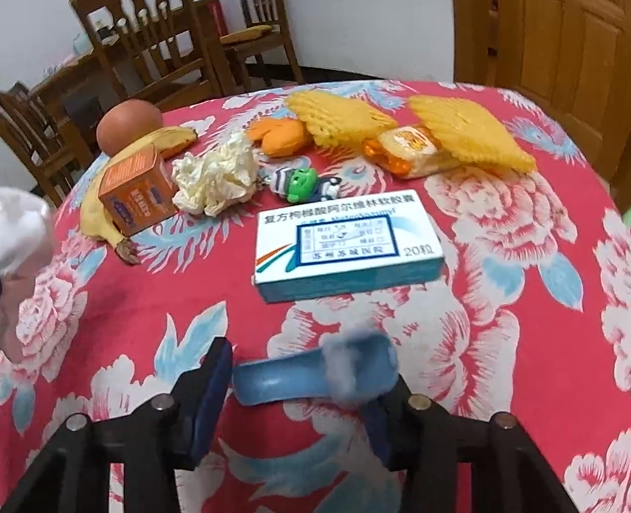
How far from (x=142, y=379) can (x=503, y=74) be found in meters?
1.807

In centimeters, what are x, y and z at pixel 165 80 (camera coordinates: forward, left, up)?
(83.6, 50.2, 62.1)

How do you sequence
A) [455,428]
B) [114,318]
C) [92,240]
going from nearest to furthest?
[455,428] → [114,318] → [92,240]

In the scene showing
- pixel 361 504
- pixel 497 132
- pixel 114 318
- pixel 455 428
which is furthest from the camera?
pixel 497 132

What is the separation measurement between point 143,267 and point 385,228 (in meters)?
0.154

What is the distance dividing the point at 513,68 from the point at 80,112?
8.304 feet

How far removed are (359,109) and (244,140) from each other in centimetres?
10.3

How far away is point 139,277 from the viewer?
17.5cm

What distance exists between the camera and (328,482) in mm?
95

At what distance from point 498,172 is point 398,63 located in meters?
1.429

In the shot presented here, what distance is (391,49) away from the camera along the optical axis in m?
1.226

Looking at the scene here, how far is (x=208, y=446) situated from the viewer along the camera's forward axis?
70mm

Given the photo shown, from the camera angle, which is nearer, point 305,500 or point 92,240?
point 305,500

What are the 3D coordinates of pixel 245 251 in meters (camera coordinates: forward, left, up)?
(0.175, 0.041, 0.003)

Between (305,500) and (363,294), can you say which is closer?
(305,500)

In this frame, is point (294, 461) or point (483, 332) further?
point (483, 332)

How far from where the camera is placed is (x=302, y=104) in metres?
0.204

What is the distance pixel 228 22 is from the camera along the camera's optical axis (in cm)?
162.8

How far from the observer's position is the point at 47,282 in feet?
0.617

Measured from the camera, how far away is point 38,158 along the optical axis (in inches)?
41.50

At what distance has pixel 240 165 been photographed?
170 mm

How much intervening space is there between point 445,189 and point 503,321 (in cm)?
9.7

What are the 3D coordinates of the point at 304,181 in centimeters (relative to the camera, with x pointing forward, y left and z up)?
(18.1, 0.6, 4.6)
